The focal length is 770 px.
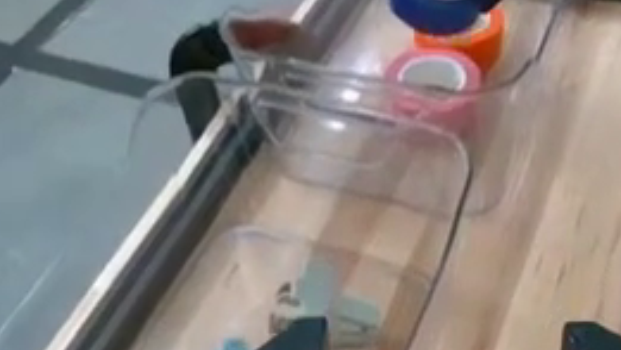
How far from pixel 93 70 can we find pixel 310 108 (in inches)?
62.72

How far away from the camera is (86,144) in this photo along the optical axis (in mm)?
1827

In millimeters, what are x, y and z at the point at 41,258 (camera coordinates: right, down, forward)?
(-545, 173, 1621)

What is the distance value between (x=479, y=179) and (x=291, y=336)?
15.00 inches

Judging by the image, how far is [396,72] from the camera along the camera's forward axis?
51.7 centimetres

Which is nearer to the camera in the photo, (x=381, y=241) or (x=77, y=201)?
(x=381, y=241)

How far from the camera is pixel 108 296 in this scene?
17.11 inches

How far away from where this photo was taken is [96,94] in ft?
6.37

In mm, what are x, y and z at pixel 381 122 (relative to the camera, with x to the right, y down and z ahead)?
(48, -34, 507)

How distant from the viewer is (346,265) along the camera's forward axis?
0.43 m

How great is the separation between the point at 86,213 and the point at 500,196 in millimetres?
1365

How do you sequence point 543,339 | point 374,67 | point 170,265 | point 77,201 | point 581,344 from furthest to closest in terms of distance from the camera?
point 77,201 > point 374,67 > point 170,265 > point 543,339 > point 581,344

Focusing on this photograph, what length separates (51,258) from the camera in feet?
5.30

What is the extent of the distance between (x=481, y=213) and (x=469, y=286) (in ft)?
0.17

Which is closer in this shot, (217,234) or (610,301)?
(610,301)

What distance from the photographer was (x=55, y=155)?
1818 millimetres

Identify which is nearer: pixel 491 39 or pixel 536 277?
pixel 536 277

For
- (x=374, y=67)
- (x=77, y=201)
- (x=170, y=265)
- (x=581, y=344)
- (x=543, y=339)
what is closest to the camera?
(x=581, y=344)

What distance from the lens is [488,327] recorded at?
0.39m

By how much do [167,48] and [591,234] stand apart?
1.73m

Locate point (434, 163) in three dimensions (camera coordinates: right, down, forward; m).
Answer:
(0.078, -0.007, 0.477)

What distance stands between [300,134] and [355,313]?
146mm

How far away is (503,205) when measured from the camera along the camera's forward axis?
1.467 ft
